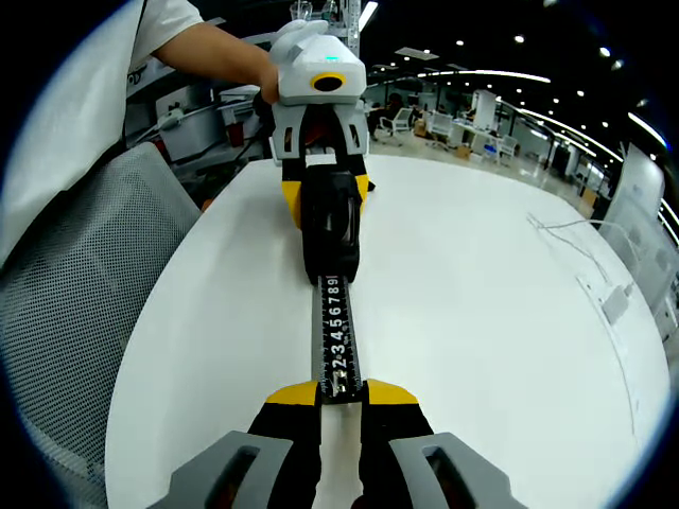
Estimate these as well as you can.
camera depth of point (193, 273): 19.7 cm
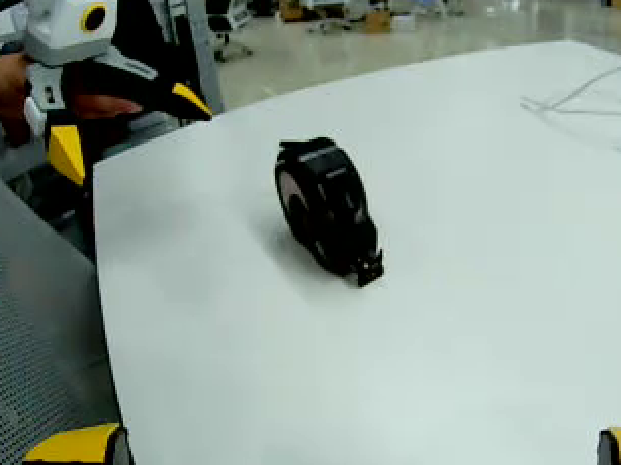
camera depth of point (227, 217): 39.1 cm
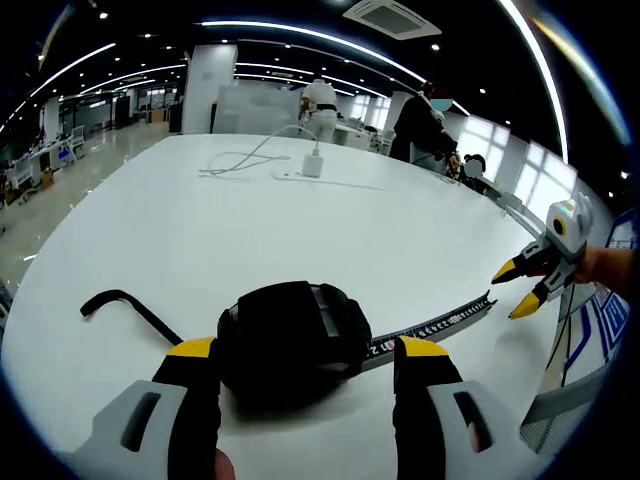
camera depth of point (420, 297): 23.5 cm
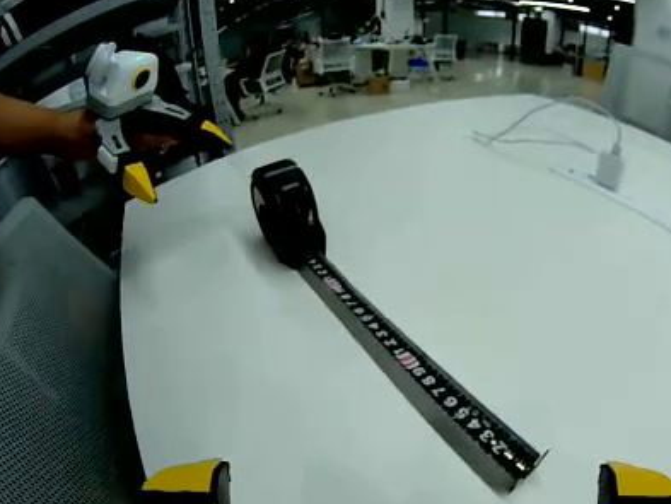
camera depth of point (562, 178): 40.7 cm
